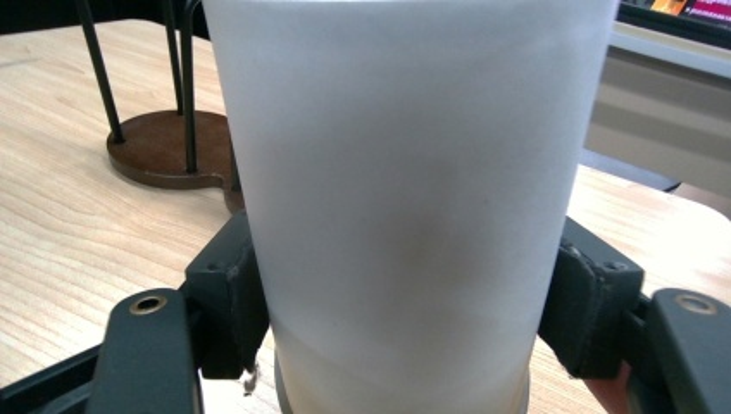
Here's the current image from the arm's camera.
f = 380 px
How far is the surface at 650,102 to the surface at 659,94?

3.4 cm

Which one's nearer, the surface at 659,94 or the surface at 312,359?

the surface at 312,359

Along the viewing direction, how far away is the surface at 69,192?

24.1 cm

The surface at 38,301 — depth?

18.0 cm

I need to know which is nearer the camera, the surface at 114,321 or the surface at 114,285.

the surface at 114,321

